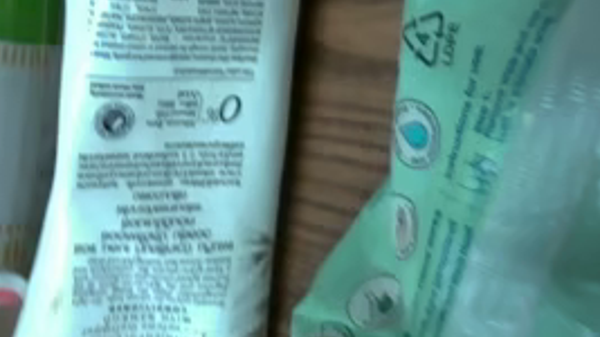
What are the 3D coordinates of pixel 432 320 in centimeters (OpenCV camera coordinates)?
(2.4, 2.8, 14.0)

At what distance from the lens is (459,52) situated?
0.128 meters

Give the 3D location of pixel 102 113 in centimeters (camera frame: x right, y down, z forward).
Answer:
(-4.1, -1.1, 14.6)

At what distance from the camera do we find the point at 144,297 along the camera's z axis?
6.66 inches

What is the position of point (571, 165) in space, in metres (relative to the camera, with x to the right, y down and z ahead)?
(0.041, 0.000, 0.120)

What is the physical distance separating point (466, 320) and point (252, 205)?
0.191ft

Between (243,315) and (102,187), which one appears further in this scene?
(243,315)

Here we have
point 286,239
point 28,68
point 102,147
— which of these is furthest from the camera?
point 286,239

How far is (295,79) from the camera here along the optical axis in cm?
18.2

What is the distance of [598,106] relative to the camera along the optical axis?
0.118 m

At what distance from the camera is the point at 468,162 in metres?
0.128

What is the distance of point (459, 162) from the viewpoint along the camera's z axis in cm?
12.9

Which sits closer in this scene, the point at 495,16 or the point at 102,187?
the point at 495,16

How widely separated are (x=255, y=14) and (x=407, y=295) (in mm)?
66

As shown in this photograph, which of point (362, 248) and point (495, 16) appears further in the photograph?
point (362, 248)

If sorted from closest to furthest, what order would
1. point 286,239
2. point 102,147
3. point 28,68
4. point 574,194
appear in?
point 574,194 → point 102,147 → point 28,68 → point 286,239

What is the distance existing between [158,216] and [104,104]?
30mm

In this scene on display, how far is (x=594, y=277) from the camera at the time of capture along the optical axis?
12.2 centimetres

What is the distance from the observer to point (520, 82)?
0.123 meters

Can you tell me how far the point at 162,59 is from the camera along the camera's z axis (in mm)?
148
